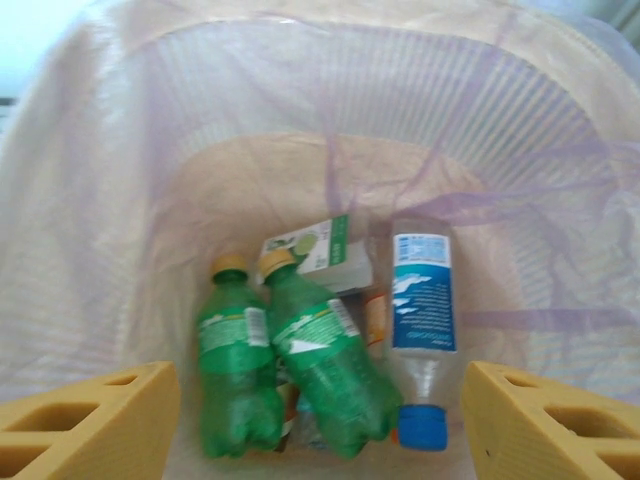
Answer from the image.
Estimate the distance from the fingertips to the bin seen at column 120, row 200.
Answer: Roughly 15.1 centimeters
